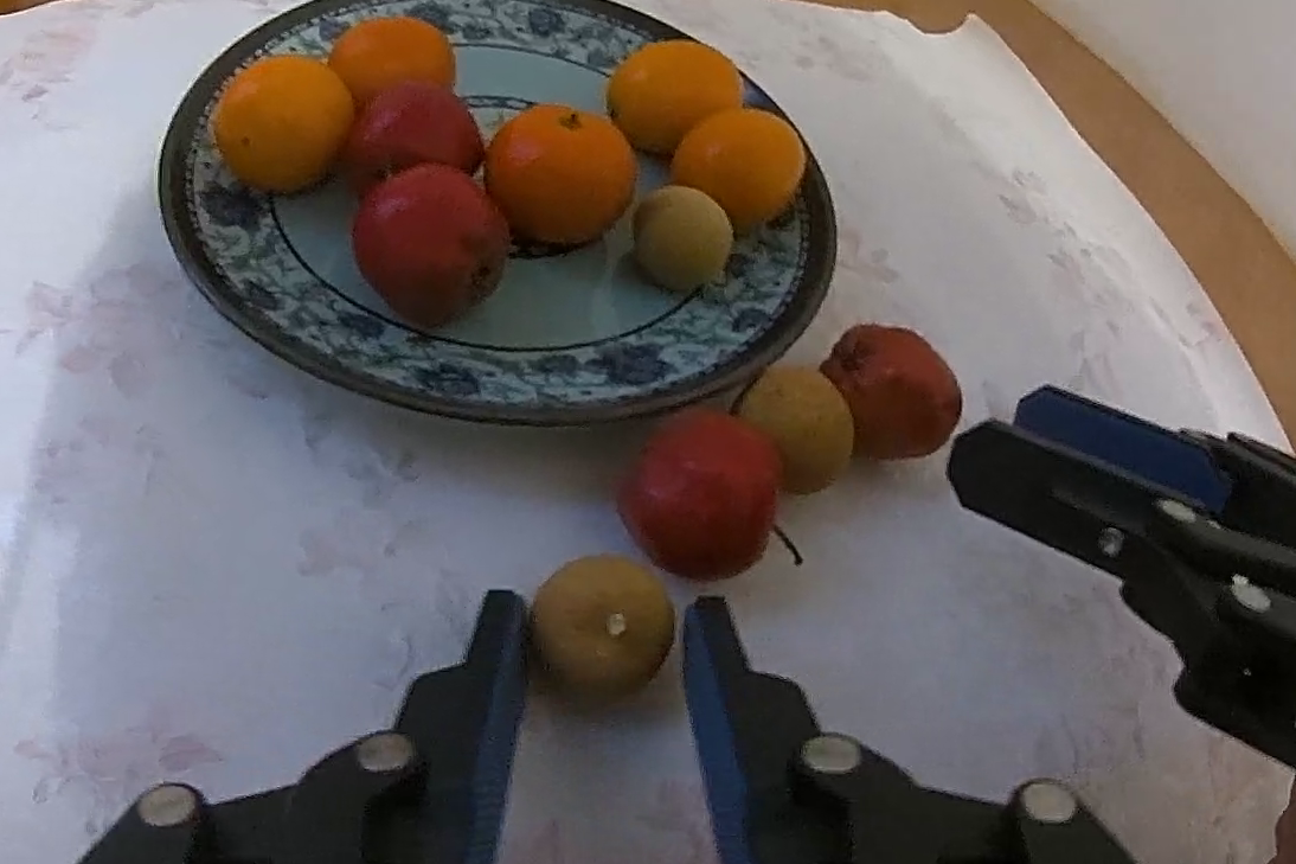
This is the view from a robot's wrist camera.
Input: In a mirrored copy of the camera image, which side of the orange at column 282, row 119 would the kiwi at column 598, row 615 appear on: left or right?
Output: left
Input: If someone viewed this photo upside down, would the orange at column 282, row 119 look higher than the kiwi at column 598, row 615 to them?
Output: no
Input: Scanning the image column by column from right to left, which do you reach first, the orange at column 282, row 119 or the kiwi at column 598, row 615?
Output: the kiwi
